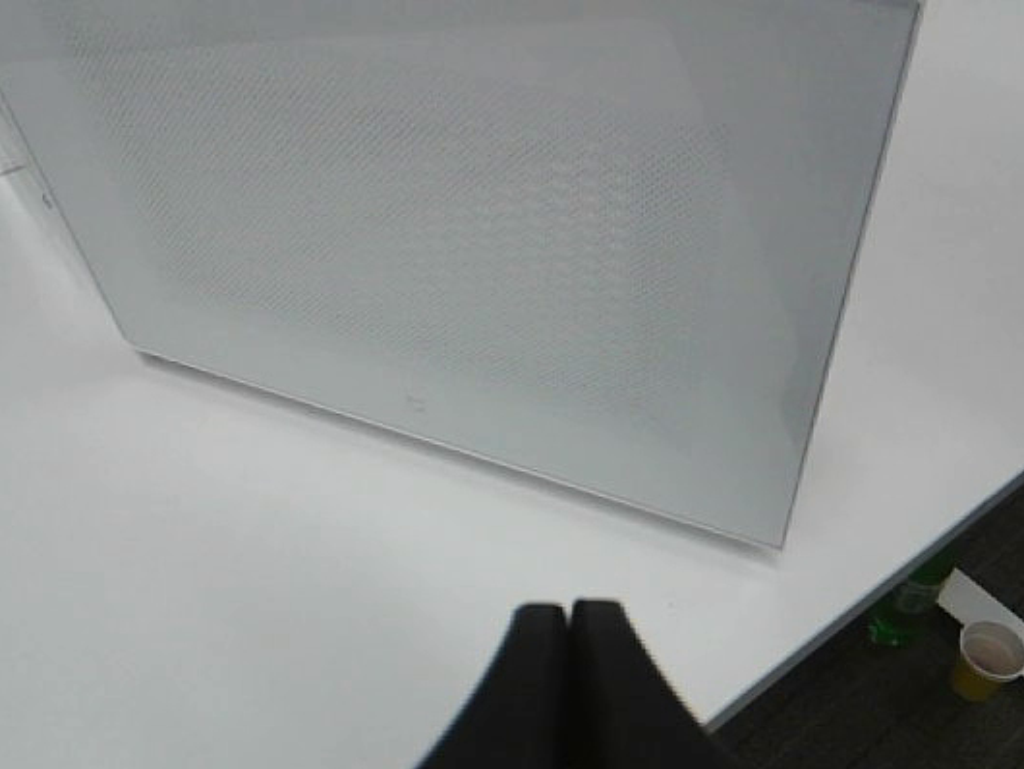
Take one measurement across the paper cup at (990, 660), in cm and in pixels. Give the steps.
Real size ≈ 9.5 cm
Edge pixels: (981, 701), (999, 624)
Size in the image = √((999 − 981)² + (701 − 624)²) = 79 px
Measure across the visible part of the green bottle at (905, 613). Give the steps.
Real size ≈ 13.4 cm
Edge pixels: (872, 642), (949, 575)
Size in the image = √((949 − 872)² + (642 − 575)²) = 102 px
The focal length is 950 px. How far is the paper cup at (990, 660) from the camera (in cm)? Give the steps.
Distance = focal length × real size / size in the image = 950 × 9.5 / 79 = 114.2 cm
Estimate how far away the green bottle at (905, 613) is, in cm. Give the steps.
Distance = focal length × real size / size in the image = 950 × 13.4 / 102 = 124.8 cm
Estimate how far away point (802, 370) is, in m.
0.318
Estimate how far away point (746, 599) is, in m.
0.409
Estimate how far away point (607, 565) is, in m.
0.422
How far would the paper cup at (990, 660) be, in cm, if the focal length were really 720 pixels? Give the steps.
Distance = focal length × real size / size in the image = 720 × 9.5 / 79 = 86.6 cm
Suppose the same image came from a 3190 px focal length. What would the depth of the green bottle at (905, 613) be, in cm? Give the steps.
Distance = focal length × real size / size in the image = 3190 × 13.4 / 102 = 419.1 cm
